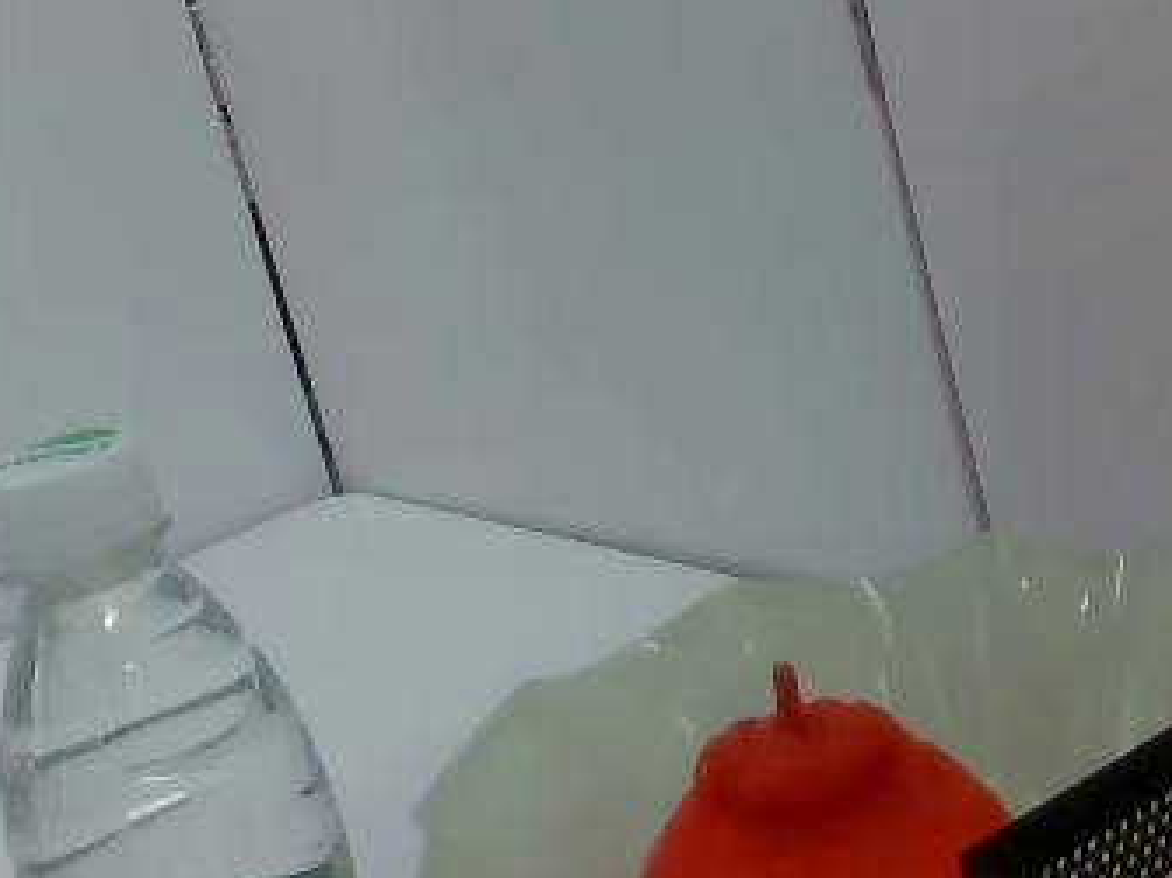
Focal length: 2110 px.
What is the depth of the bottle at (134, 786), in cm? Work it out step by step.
True span ≈ 5.7 cm
Edges: (5, 822), (308, 738)
Span in pixels = √((308 - 5)² + (822 - 738)²) = 314 px
Depth = focal length · true span / span in pixels = 2110 · 5.7 / 314 = 38.3 cm
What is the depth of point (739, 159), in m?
0.655
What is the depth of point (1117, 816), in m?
0.310
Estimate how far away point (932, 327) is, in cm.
61.0
